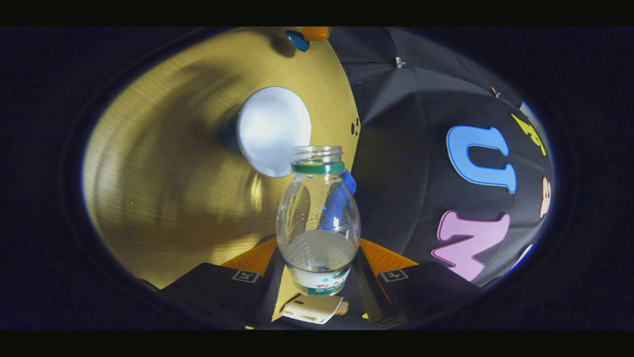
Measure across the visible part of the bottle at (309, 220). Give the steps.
Actual size ≈ 5.7 cm
Edge pixels: (277, 220), (359, 220)
Size in pixels = 359 - 277 = 82 px
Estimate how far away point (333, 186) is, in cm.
10.0
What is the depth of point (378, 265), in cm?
9.2
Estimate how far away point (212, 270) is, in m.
0.07
